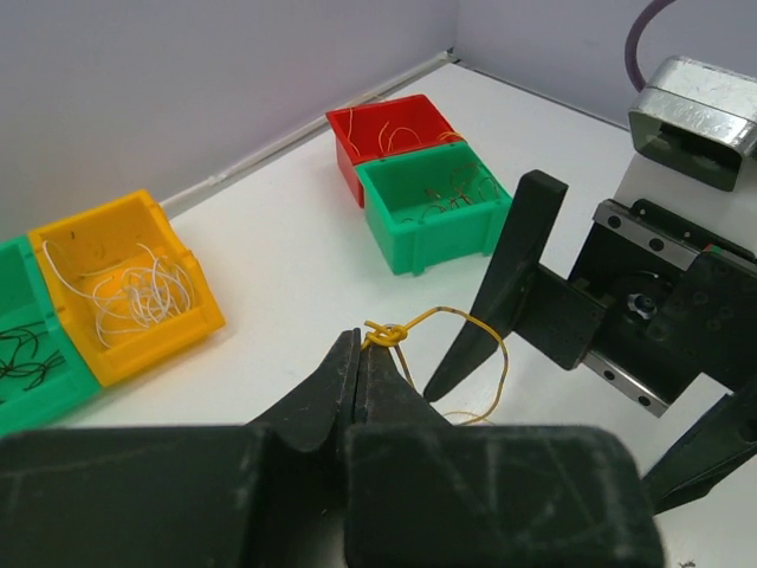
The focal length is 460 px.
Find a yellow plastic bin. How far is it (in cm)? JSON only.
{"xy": [122, 236], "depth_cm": 50.8}
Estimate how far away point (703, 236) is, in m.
0.185
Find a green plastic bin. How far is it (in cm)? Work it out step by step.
Pixel: (411, 186)
Edges: (425, 149), (450, 258)
Size in pixels = sqrt((450 - 425)^2 + (258 - 149)^2) = 112 px
Actual size ≈ 13.4 cm
Distance from the camera = focal length * actual size / size in pixels = 460 * 13.4 / 112 = 55.0 cm
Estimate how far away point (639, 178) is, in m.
0.196
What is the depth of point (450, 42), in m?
0.893
